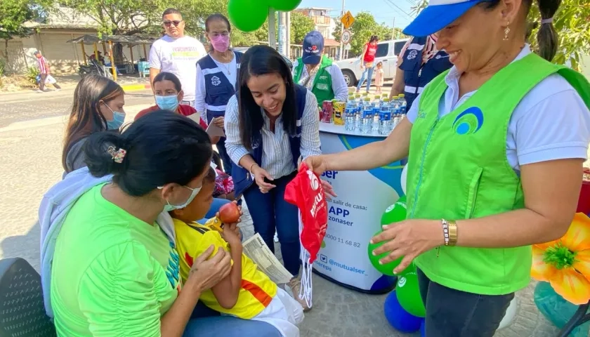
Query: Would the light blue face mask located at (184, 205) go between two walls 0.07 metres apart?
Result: No.
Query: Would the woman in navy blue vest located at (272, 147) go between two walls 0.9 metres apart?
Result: Yes.
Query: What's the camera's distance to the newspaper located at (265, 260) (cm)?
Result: 177.3
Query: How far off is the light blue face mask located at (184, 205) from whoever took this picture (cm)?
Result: 138.3
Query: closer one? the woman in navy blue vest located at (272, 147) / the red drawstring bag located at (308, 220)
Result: red drawstring bag
